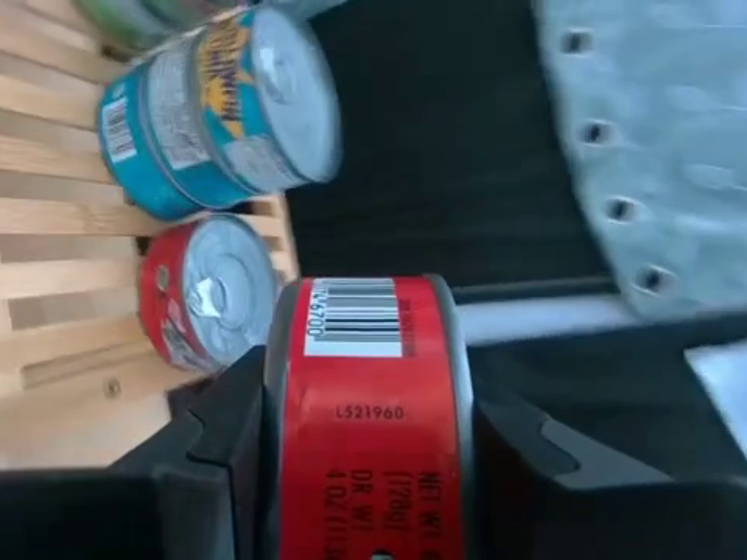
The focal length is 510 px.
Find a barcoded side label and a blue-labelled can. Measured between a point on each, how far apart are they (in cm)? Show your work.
Barcoded side label: at (354, 321), depth ≈ 9.1 cm
Blue-labelled can: at (260, 67), depth ≈ 21.2 cm
Difference in the image plane ≈ 10.1 cm
Depth difference = 21.2 - 9.1 = 12.1 cm
Straight-line distance = √(difference in the image plane² + depth difference²) = √(10.1² + 12.1²) = 15.8 cm
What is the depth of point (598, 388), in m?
1.045
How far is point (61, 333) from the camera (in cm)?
21.6
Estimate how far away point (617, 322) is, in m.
0.989
